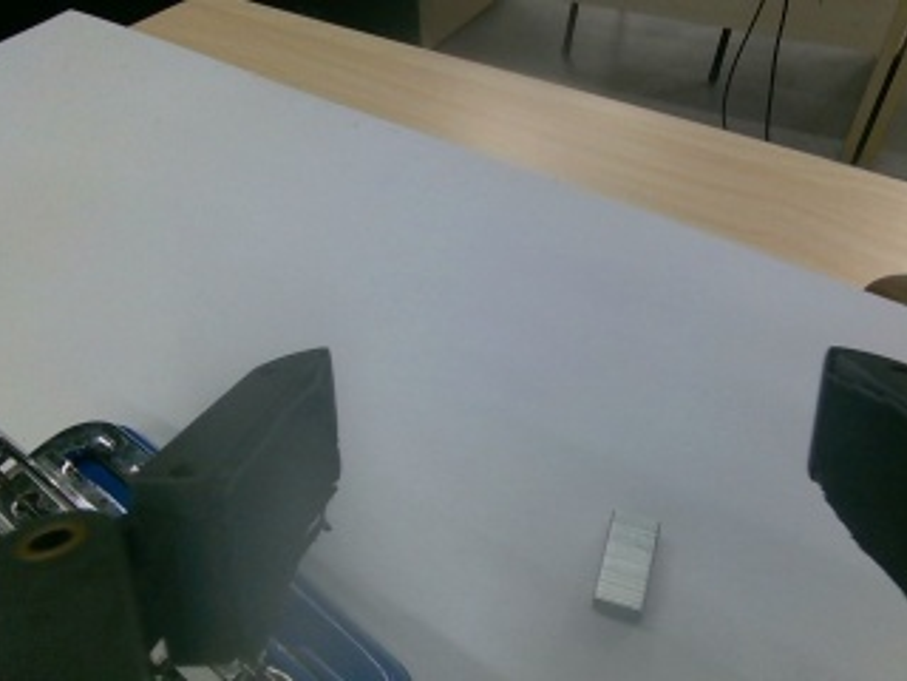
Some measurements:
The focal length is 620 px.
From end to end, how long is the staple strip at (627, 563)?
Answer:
2.4 cm
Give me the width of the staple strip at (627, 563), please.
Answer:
1.2 cm
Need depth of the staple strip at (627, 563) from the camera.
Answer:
15.5 cm
